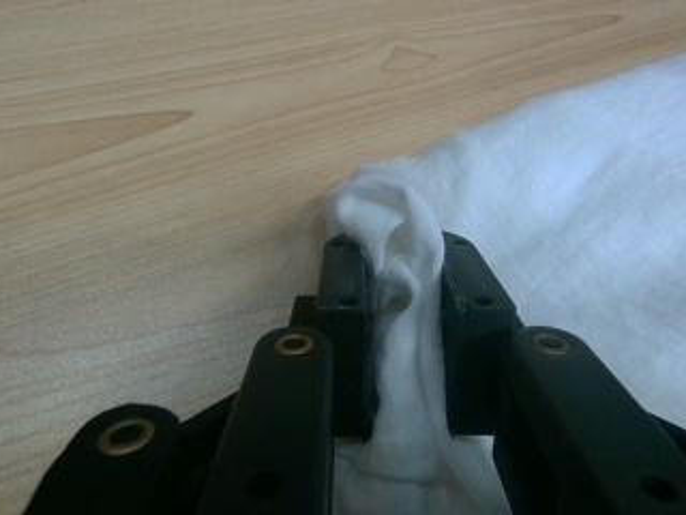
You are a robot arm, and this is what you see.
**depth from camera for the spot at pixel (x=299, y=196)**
It's roughly 118 millimetres from the lens.

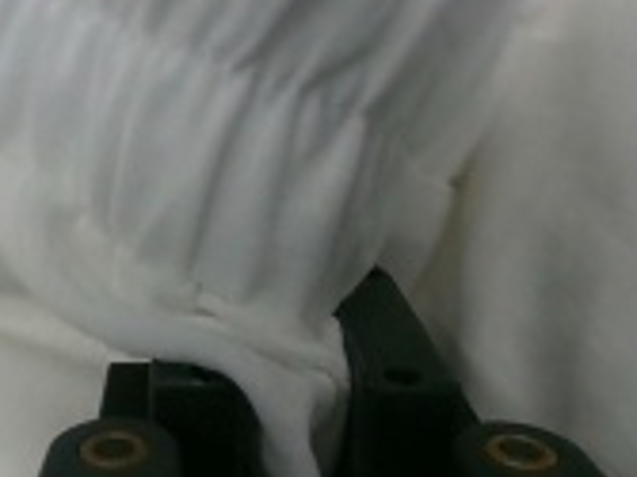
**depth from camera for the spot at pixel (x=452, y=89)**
It's roughly 104 millimetres from the lens.

